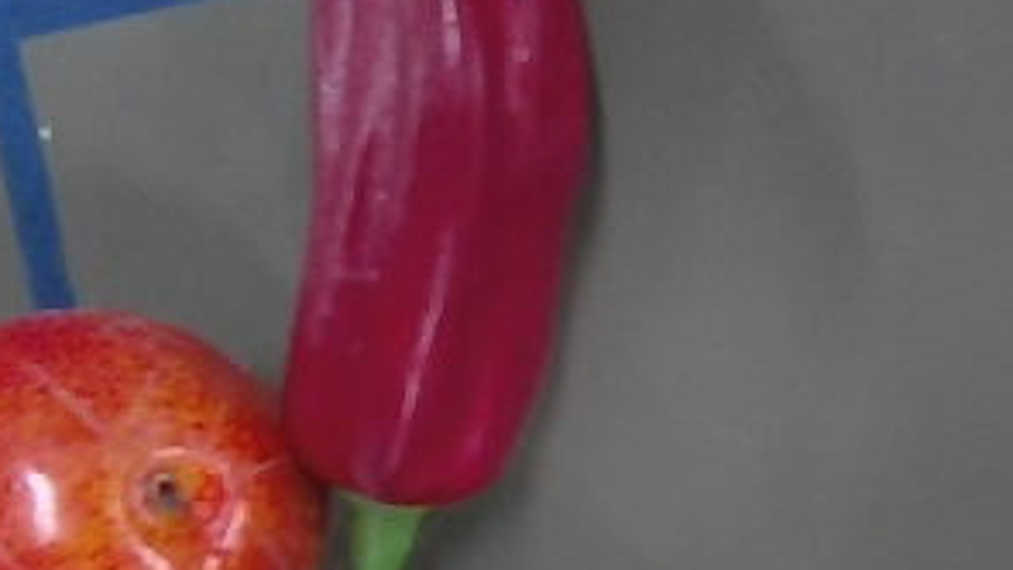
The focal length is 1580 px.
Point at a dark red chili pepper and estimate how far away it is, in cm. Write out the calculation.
Position in the image: (451, 77)
Opposite edges: (314, 125), (588, 144)
Span in pixels = √((588 - 314)² + (144 - 125)²) = 275 px
Physical span ≈ 4.1 cm
Depth = focal length × physical span / span in pixels = 1580 × 4.1 / 275 = 23.6 cm
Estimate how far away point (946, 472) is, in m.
0.250
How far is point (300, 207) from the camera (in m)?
0.277
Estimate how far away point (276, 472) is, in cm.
24.4
